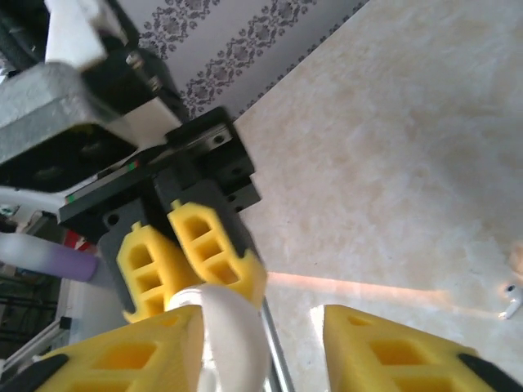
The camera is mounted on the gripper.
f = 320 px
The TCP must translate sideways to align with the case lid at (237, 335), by 0.009 m left.
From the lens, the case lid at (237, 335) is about 0.107 m away.
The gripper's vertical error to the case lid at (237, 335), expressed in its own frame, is 0.015 m down.
